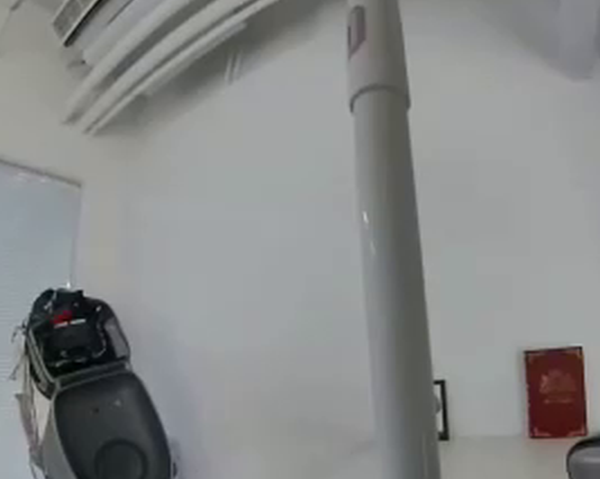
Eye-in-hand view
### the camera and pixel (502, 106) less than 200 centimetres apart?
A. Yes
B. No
A

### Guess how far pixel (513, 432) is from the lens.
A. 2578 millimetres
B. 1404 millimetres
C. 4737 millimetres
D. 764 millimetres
D

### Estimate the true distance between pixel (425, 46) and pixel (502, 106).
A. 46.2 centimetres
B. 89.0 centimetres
A

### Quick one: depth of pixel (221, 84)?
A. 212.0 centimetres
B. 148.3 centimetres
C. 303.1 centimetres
A

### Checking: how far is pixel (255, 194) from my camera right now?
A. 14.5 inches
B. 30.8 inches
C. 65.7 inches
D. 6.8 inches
C

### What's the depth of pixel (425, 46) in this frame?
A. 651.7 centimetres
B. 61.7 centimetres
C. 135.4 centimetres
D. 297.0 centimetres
C

